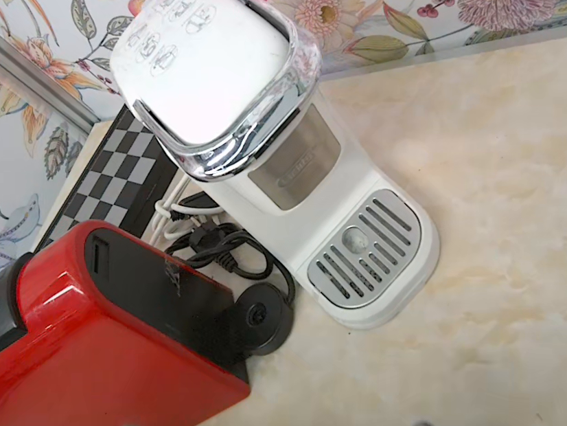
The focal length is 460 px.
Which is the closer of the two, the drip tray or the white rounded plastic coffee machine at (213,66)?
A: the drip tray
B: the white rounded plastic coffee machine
B: the white rounded plastic coffee machine
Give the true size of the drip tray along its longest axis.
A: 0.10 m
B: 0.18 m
A: 0.10 m
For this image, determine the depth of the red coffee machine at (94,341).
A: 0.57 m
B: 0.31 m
B: 0.31 m
